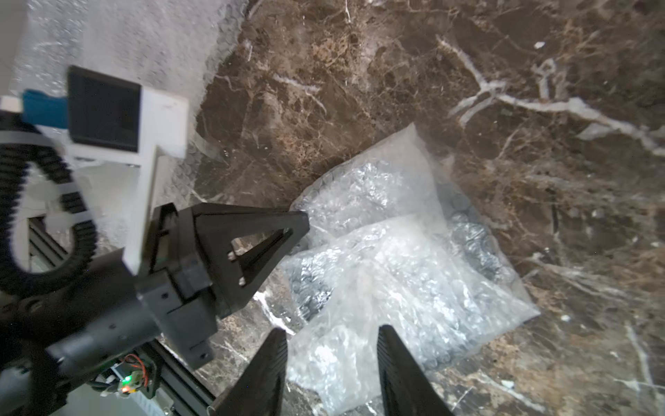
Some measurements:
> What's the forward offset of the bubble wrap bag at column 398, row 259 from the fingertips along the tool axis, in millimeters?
67
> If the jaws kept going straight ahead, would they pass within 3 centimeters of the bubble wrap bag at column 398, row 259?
No
